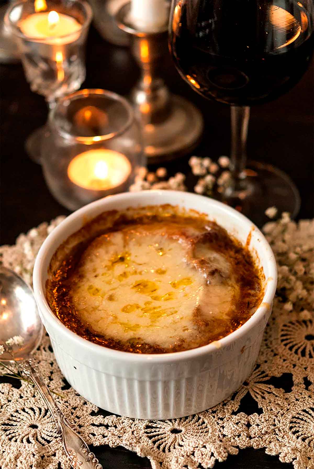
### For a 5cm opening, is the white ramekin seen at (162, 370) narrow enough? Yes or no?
no

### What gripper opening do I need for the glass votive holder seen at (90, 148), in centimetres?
I'd say 5.9cm.

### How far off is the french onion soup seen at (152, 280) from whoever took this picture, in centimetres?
Roughly 45.8cm from the viewpoint.

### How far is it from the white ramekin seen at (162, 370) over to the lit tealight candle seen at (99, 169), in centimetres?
~18.2cm

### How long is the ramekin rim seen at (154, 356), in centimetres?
Looks like 10.6cm.

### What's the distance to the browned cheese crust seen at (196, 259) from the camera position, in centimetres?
Estimated at 46.3cm.

